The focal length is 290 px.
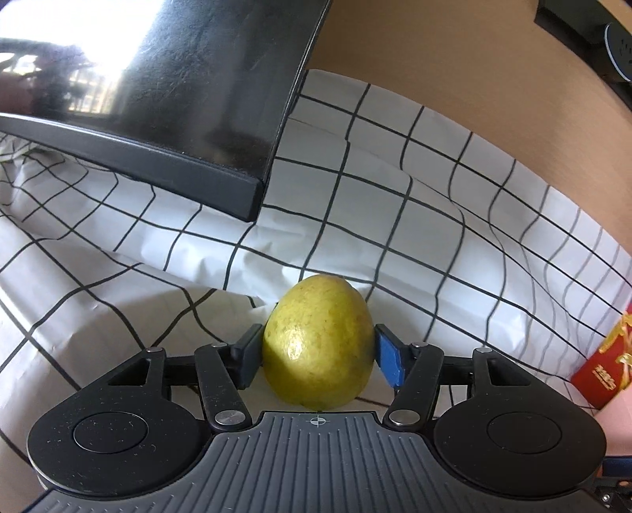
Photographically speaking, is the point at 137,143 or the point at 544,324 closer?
the point at 137,143

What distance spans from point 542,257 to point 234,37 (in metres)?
0.305

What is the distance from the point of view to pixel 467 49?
171 mm

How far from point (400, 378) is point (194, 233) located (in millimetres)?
162

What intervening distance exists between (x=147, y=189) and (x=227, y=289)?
4.64 inches

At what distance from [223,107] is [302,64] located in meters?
0.034

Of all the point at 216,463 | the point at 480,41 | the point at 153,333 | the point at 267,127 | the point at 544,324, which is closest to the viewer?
the point at 216,463

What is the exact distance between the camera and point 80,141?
0.113 meters

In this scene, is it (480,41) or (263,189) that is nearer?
(263,189)

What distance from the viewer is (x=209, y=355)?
0.090 m

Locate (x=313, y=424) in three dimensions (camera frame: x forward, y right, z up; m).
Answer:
(0.058, -0.001, -0.036)

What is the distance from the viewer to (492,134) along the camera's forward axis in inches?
7.88

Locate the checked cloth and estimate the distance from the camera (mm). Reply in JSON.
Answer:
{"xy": [395, 178], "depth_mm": 190}

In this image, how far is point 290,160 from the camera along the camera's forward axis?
0.630 ft

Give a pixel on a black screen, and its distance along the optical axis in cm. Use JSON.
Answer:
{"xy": [178, 99], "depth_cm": 9.8}

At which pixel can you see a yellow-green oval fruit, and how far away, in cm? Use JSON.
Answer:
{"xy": [316, 328], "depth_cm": 12.3}

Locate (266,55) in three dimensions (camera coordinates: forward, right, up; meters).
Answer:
(0.088, -0.018, 0.074)

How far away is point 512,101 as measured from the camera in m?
0.181

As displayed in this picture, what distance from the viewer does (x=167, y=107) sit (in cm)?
10.0

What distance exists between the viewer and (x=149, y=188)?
21.0cm
